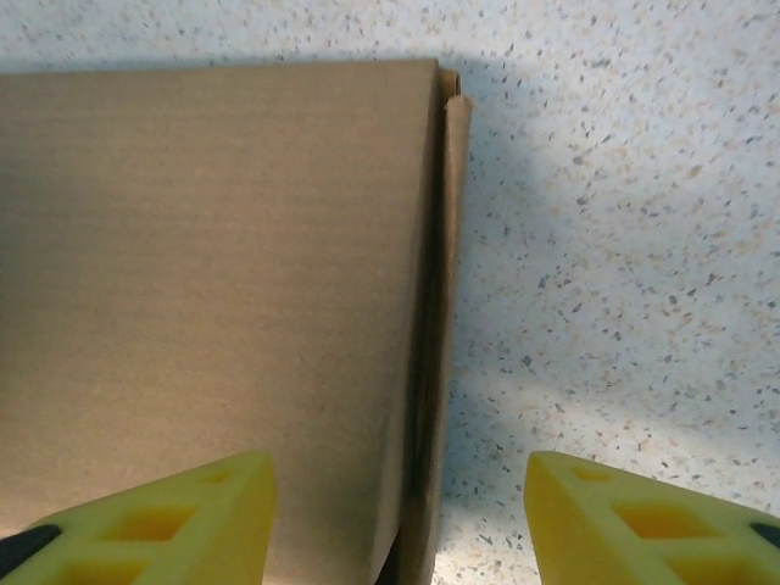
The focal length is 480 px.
<question>Give the two-axis move, ignoring depth, that centers the gripper on the box at pixel <228, 240>.
A. left 5.4 cm, down 2.1 cm
B. left 5.4 cm, up 2.1 cm
C. right 5.4 cm, up 2.1 cm
D. right 5.4 cm, down 2.1 cm</question>
<answer>B</answer>
<question>Tool tip moves 20 cm along its heading. Still short of the box at pixel <228, 240> afterwards?
A. No
B. Yes</question>
<answer>A</answer>
